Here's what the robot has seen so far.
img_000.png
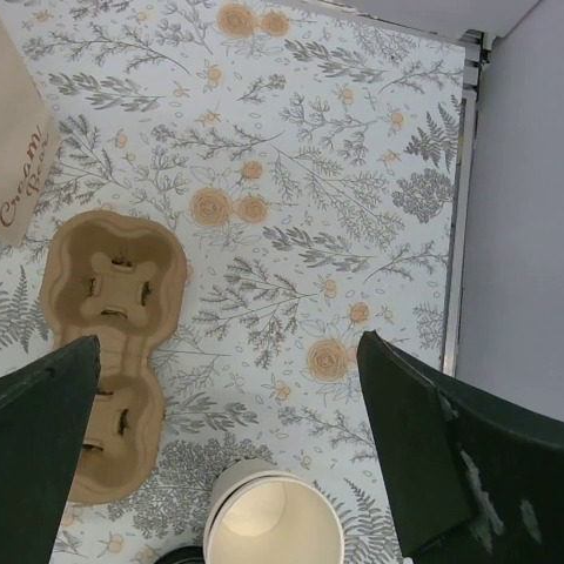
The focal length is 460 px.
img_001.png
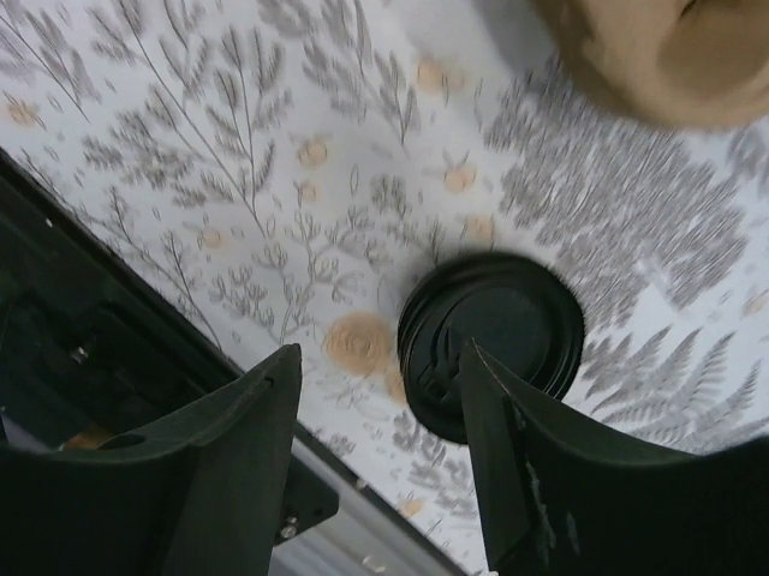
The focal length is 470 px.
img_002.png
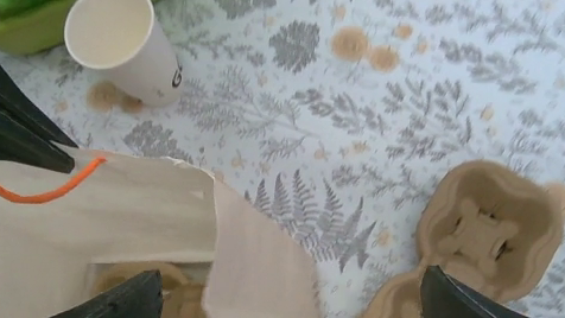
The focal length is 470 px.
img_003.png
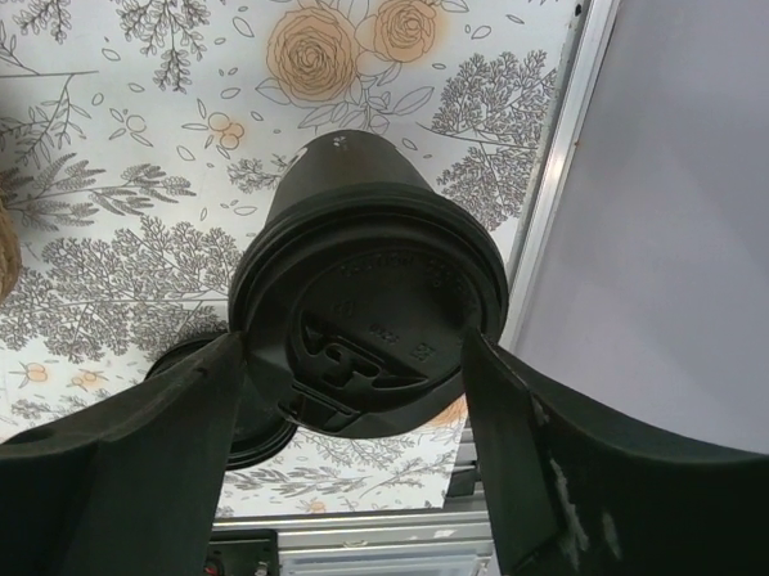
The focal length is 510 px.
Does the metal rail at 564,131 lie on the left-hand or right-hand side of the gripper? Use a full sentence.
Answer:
The side of the gripper that the metal rail at 564,131 is on is the right.
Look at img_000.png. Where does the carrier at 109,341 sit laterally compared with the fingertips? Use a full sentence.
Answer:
The off-center distance of the carrier at 109,341 from the gripper centerline is 9.2 centimetres to the left.
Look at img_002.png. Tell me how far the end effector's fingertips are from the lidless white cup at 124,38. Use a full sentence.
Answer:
The separation between the fingertips and the lidless white cup at 124,38 measures 42.2 centimetres.
